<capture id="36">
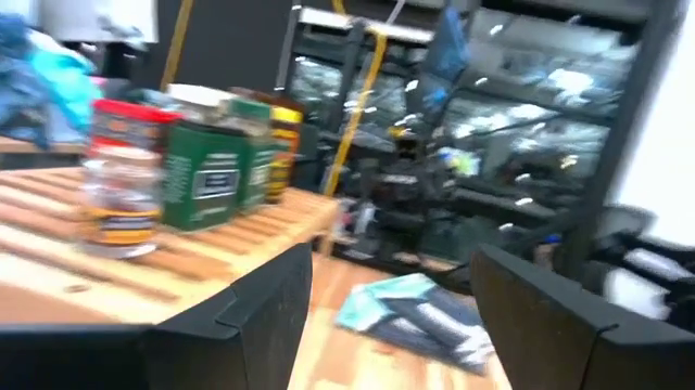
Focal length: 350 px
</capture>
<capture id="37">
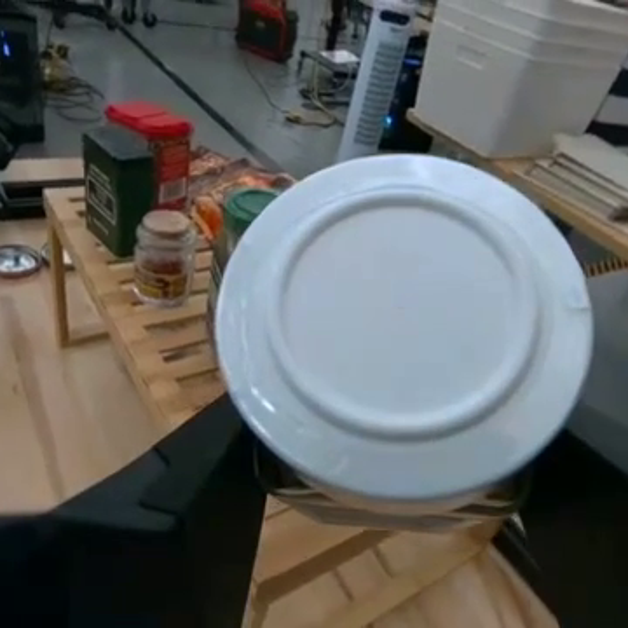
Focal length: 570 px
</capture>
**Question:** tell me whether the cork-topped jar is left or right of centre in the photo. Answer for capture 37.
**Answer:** left

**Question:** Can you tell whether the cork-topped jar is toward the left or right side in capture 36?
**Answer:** left

